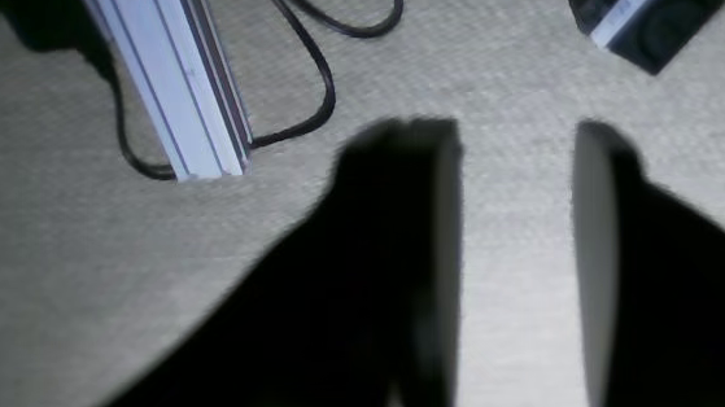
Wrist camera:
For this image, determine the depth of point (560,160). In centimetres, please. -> 79 centimetres
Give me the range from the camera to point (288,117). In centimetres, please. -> 77 centimetres
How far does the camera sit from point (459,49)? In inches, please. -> 28 inches
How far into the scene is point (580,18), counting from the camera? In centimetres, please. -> 63 centimetres
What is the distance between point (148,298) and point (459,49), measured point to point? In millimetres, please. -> 564 millimetres
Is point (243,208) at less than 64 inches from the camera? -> Yes
